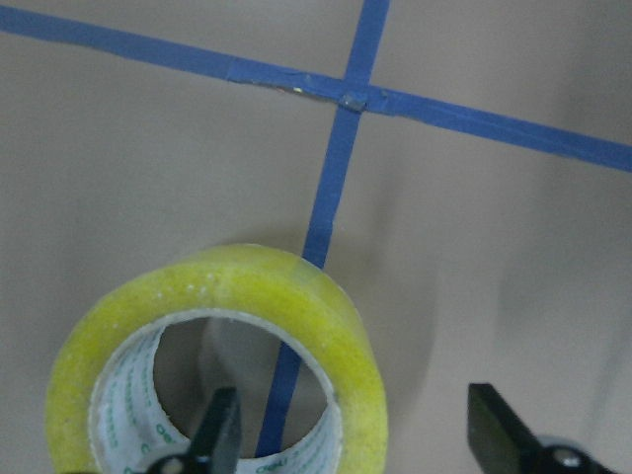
Q: How far into the scene is pixel (298, 219), counting from the camera? Tell me briefly.
A: Roughly 188 millimetres.
Q: How far into the scene is pixel (392, 165), counting from the camera? Tell me briefly.
A: Estimated at 184 millimetres.
Q: Tell me the distance from the camera to pixel (401, 454). Tell me briefly.
A: Pixel (401, 454) sits about 199 millimetres away.
Q: Give me the depth of pixel (126, 150). Tell me briefly.
A: 186 millimetres from the camera.
Q: Measure how far pixel (257, 20) and pixel (126, 150) are from each other. Tell me briefly.
A: It comes to 74 millimetres.
